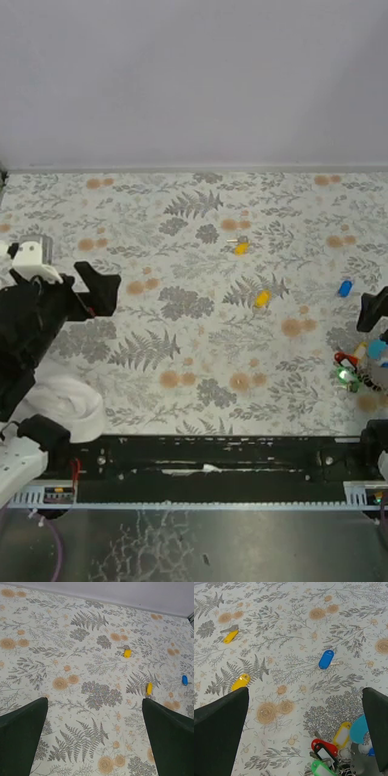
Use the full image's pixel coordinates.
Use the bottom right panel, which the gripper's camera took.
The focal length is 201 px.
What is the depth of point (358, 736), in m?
0.34
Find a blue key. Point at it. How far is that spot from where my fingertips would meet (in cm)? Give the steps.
Where the fingertips would meet: pixel (305, 692), depth: about 14.9 cm
Blue key: pixel (326, 659), depth: about 42.4 cm
Ahead = object depth - fingertip depth = 42.4 - 14.9 = 27.5 cm
Right of the fingertips: about 4.4 cm
Down from the fingertips: about -3.5 cm
Distance = sqrt(ahead^2 + right^2 + down^2) = sqrt(27.5^2 + 4.4^2 + (-3.5)^2) = 28.1 cm
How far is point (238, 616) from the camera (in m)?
0.55
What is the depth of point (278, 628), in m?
0.50
